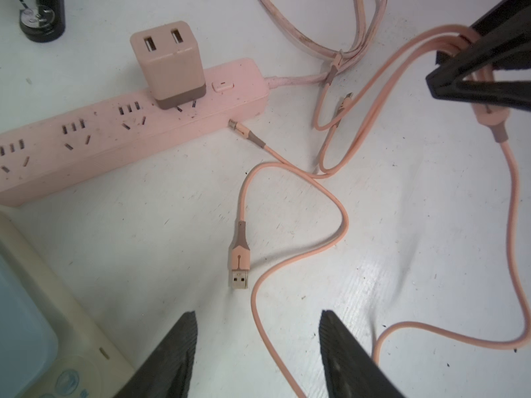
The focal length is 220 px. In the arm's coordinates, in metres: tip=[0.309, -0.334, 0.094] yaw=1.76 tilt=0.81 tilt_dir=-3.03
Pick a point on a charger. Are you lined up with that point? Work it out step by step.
Charger: at (170, 65)
Going straight down, the gripper lands at: (252, 303)
Gap right in the picture ≈ -0.059 m
Gap up in the picture ≈ 0.145 m
Picture right, in the arm's axes = (cos(yaw), sin(yaw)) = (cos(1.76), sin(1.76)) = (-0.188, 0.982)
Picture up, in the arm's axes = (-sin(yaw), cos(yaw)) = (-0.982, -0.188)
Move = gap right × picture right + gap up × picture up = -0.059 × (-0.188, 0.982) + 0.145 × (-0.982, -0.188) = (-0.131, -0.085) m
New position = tip + move = (0.309, -0.334) + (-0.131, -0.085) = (0.178, -0.419) m
Distance to move = √((-0.131)² + (-0.085)²) = 0.156 m
Lined up (within 0.02 m)? 0.156 ≥ 0.02, so no
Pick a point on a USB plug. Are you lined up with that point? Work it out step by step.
USB plug: at (239, 272)
Going straight down, the gripper lands at: (252, 303)
Gap right in the picture ≈ -0.010 m
Gap up in the picture ≈ 0.021 m
Picture right, in the arm's axes = (cos(yaw), sin(yaw)) = (cos(1.76), sin(1.76)) = (-0.188, 0.982)
Picture up, in the arm's axes = (-sin(yaw), cos(yaw)) = (-0.982, -0.188)
Move = gap right × picture right + gap up × picture up = -0.010 × (-0.188, 0.982) + 0.021 × (-0.982, -0.188) = (-0.019, -0.014) m
New position = tip + move = (0.309, -0.334) + (-0.019, -0.014) = (0.290, -0.348) m
Distance to move = √((-0.019)² + (-0.014)²) = 0.024 m
Lined up (within 0.02 m)? 0.024 ≥ 0.02, so no
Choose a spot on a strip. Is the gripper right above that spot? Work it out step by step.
Strip: at (101, 138)
Going straight down, the gripper lands at: (252, 303)
Gap right in the picture ≈ -0.118 m
Gap up in the picture ≈ 0.113 m
Picture right, in the arm's axes = (cos(yaw), sin(yaw)) = (cos(1.76), sin(1.76)) = (-0.188, 0.982)
Picture up, in the arm's axes = (-sin(yaw), cos(yaw)) = (-0.982, -0.188)
Move = gap right × picture right + gap up × picture up = -0.118 × (-0.188, 0.982) + 0.113 × (-0.982, -0.188) = (-0.089, -0.137) m
New position = tip + move = (0.309, -0.334) + (-0.089, -0.137) = (0.220, -0.471) m
Distance to move = √((-0.089)² + (-0.137)²) = 0.163 m
Lined up (within 0.02 m)? 0.163 ≥ 0.02, so no
